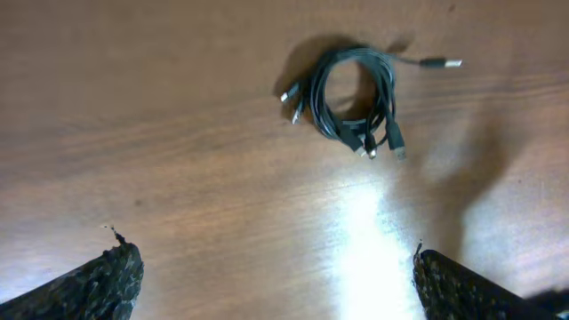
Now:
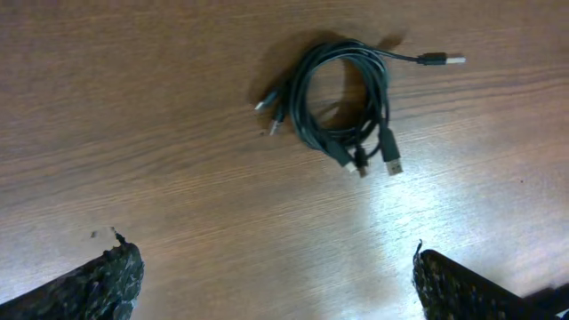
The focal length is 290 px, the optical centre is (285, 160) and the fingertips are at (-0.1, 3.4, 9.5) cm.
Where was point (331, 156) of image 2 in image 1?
[344, 142]
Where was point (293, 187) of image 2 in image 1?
[310, 172]
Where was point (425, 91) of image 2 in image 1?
[427, 92]
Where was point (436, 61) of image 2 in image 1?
[436, 64]
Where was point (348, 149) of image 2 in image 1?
[360, 137]
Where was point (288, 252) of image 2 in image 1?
[303, 232]
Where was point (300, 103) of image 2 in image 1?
[319, 96]
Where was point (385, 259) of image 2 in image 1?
[391, 246]
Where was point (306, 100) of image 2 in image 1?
[324, 94]
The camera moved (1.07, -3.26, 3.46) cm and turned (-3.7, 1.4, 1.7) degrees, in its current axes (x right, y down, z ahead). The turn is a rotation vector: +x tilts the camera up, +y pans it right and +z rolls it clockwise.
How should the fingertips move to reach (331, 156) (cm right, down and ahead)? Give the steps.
In image 1: (344, 142)
Lens distortion: small
With the camera's turn undone = (344, 142) rotated by (3.7, -1.4, -1.7) degrees = (336, 122)
Parallax in y = 122 - 156 = -34 px
Pixels from centre = 122 - 160 = -38 px
Depth = (focal length · move down - pixels from centre · move ahead) / parallax = (290 · (-3.26) - (-38) · 3.46) / (-34) = (-945.4 - (-131.48)) / (-34) = -813.92 / (-34) = 23.9 cm
Right of the camera = (x - centre x) · depth / focal length = (331 - 285) · 23.9 / 290 = 3.8 cm
Down from the camera = (y - centre y) · depth / focal length = (156 - 160) · 23.9 / 290 = -0.3 cm
From the fingertips = (right, down, depth) - fingertips = (3.8, -0.3, 23.9) - (-0.1, 3.4, 9.5) = (3.9, -3.7, 14.4) cm
Between the fingers? no
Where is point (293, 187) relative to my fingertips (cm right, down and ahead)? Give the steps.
In image 1: (310, 172)
Lens distortion: small
With the camera's turn undone = (310, 172) rotated by (3.7, -1.4, -1.7) degrees = (303, 153)
Parallax in y = 153 - 187 = -34 px
Pixels from centre = 153 - 160 = -7 px
Depth = (focal length · move down - pixels from centre · move ahead) / parallax = (290 · (-3.26) - (-7) · 3.46) / (-34) = (-945.4 - (-24.22)) / (-34) = -921.18 / (-34) = 27.1 cm
Right of the camera = (x - centre x) · depth / focal length = (293 - 285) · 27.1 / 290 = 0.7 cm
Down from the camera = (y - centre y) · depth / focal length = (187 - 160) · 27.1 / 290 = 2.5 cm
From the fingertips = (right, down, depth) - fingertips = (0.7, 2.5, 27.1) - (-0.1, 3.4, 9.5) = (0.8, -0.9, 17.6) cm
Between the fingers? no
